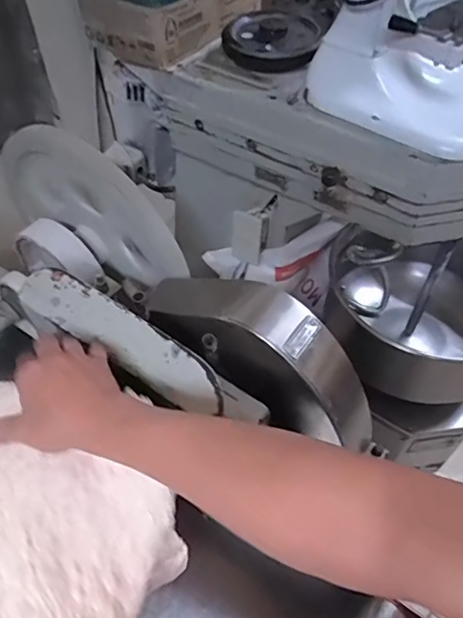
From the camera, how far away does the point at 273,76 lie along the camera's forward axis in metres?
0.964

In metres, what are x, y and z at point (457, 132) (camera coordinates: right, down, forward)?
(0.378, -0.295, 0.844)

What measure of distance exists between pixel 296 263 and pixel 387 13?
531mm

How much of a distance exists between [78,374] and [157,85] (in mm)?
791

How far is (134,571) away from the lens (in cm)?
47.6

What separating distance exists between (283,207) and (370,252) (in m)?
0.269

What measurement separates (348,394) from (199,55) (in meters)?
0.781

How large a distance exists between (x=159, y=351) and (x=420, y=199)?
1.725 ft

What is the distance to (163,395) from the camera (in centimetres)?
57.4

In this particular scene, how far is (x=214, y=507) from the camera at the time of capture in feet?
1.261

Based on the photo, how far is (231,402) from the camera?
0.644m

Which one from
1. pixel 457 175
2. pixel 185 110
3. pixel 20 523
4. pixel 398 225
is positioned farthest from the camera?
pixel 185 110

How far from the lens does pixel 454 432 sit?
1.214 m

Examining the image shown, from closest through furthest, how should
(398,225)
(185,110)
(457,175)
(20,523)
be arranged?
(20,523)
(457,175)
(398,225)
(185,110)

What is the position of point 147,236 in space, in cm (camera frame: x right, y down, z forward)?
(-13.7, -11.8, 82.9)

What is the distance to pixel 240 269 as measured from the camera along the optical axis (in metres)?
1.151

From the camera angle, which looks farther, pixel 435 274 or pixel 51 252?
pixel 435 274

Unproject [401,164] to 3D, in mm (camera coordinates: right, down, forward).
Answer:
(278, -236, 826)

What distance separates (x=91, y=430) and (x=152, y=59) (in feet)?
2.693

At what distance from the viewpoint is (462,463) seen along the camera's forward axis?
1582mm

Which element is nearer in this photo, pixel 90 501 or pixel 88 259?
pixel 90 501

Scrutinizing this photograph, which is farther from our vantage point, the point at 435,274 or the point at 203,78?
the point at 435,274

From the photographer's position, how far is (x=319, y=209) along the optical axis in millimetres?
1004
